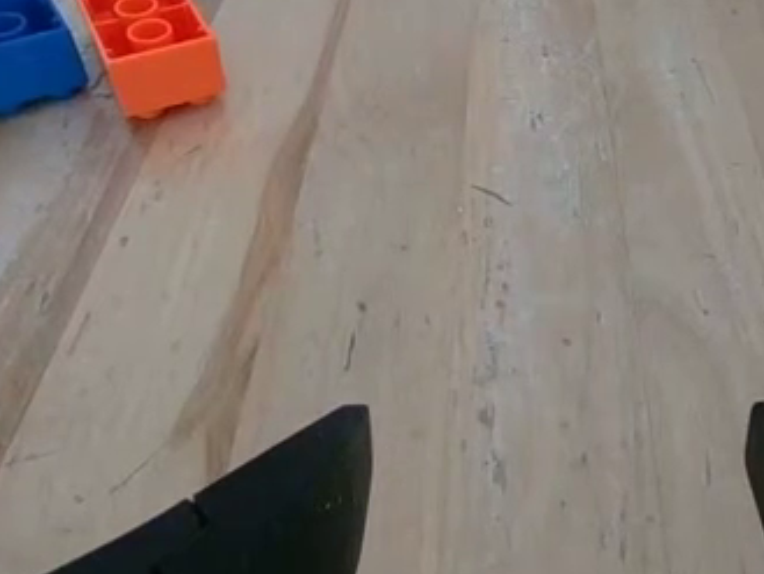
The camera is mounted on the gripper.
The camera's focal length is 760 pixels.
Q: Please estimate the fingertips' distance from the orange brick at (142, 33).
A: About 0.194 m.
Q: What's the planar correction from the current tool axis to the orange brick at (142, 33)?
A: Left 0.115 m, up 0.053 m.
